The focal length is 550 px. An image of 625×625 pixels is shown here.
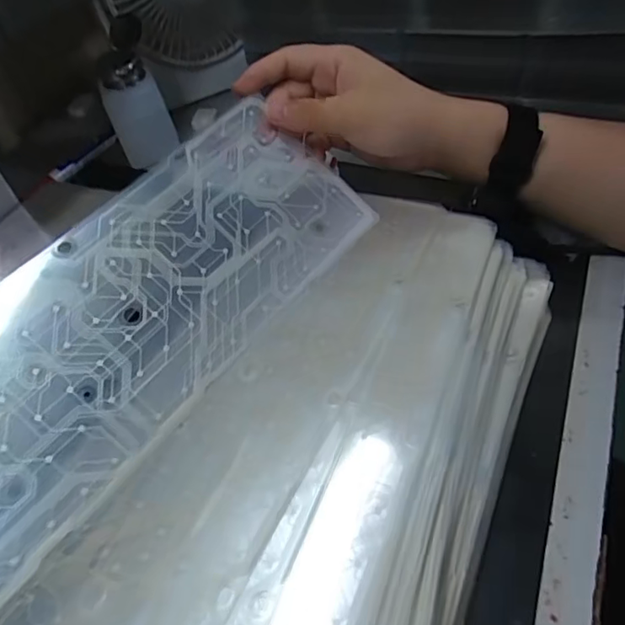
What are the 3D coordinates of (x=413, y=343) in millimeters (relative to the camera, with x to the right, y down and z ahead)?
(59, 17, 314)

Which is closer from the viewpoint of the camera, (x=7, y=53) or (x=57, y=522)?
(x=57, y=522)

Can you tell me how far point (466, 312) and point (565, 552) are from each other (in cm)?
13.2

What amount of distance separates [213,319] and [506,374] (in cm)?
17.7

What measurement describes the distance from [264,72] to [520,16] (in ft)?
0.71

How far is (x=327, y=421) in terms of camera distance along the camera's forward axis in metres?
0.29

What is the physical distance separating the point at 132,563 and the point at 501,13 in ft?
1.46

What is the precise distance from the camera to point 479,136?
1.153 ft

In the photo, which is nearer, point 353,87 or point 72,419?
point 72,419

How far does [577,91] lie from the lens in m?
0.43

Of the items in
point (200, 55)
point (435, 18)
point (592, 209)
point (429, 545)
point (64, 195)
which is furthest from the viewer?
point (200, 55)

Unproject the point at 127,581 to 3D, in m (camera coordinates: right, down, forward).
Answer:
(-0.081, 0.117, 0.259)

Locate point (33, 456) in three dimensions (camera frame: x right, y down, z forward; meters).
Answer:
(-0.136, 0.069, 0.286)

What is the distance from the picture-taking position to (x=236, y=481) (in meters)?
0.28

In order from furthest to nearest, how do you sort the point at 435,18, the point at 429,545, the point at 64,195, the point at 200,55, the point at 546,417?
the point at 200,55
the point at 64,195
the point at 435,18
the point at 546,417
the point at 429,545

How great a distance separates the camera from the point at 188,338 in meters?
0.32

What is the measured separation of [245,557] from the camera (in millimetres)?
257

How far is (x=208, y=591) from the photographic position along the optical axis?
25.0 centimetres

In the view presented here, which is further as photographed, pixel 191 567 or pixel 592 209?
pixel 592 209

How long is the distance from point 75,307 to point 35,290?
2.2 cm

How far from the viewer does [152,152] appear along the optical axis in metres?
0.54

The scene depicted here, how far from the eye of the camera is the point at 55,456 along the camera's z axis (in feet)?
0.94

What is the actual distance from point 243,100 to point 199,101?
0.948ft
